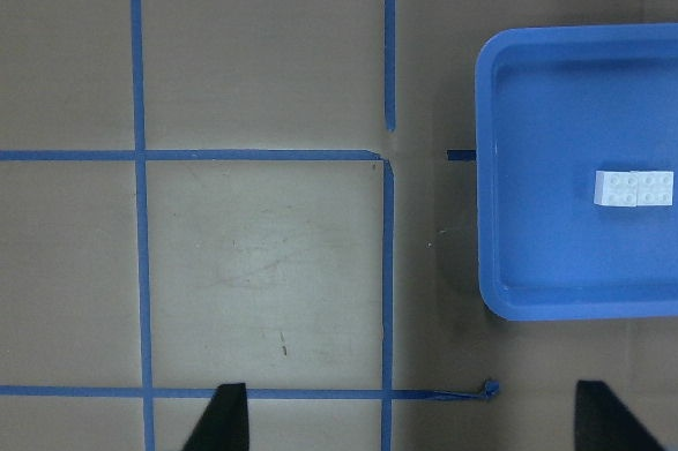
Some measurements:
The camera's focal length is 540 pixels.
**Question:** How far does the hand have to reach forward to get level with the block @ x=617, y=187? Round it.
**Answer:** approximately 34 cm

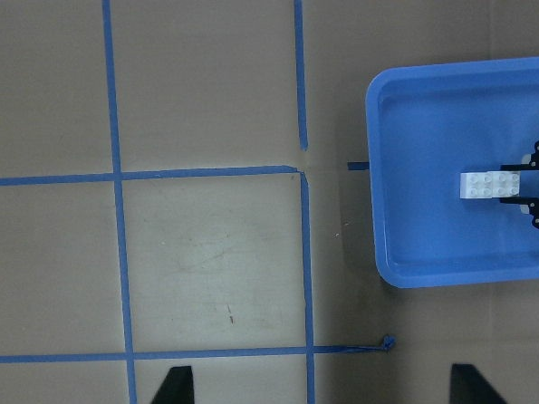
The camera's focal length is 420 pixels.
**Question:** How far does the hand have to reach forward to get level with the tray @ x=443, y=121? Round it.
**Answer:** approximately 39 cm

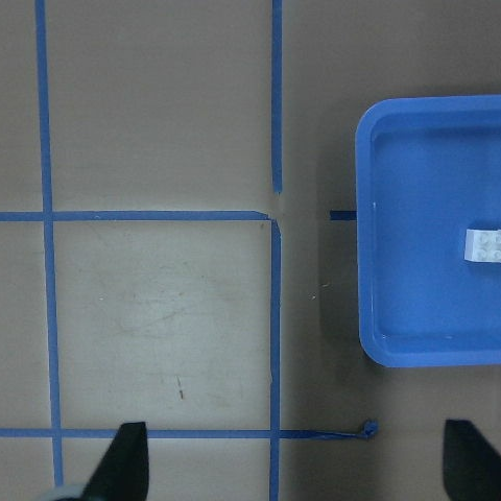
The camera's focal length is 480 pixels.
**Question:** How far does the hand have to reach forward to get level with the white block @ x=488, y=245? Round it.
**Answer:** approximately 34 cm

